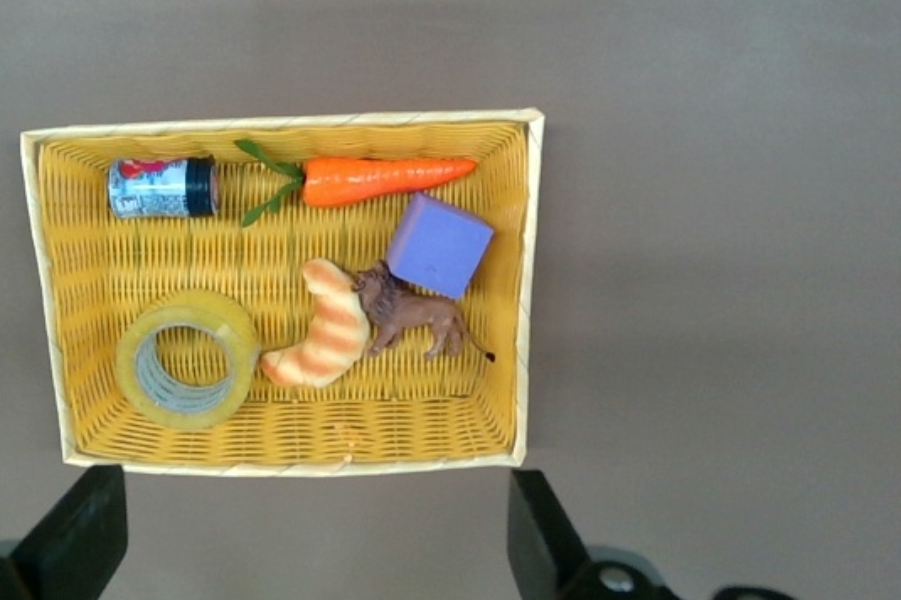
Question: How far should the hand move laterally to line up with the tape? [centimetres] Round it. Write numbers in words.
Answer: left by fifteen centimetres

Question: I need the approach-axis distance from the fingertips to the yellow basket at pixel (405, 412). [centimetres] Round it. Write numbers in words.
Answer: forty centimetres

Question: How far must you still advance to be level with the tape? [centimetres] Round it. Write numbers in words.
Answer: thirty-eight centimetres

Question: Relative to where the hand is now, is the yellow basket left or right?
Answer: right

